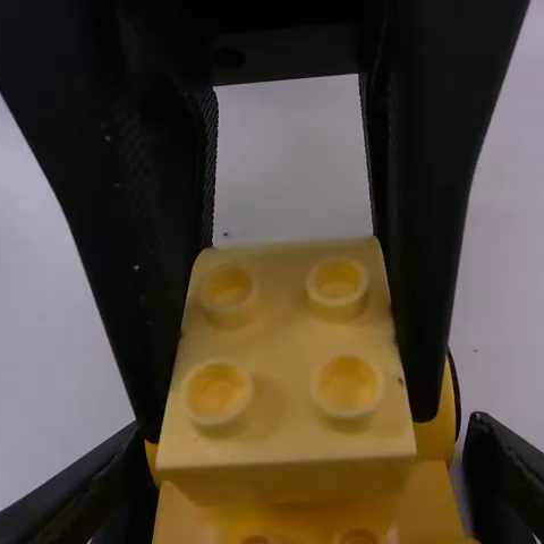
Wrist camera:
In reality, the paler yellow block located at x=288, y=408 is 3cm wide.
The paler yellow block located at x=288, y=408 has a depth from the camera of 6cm.
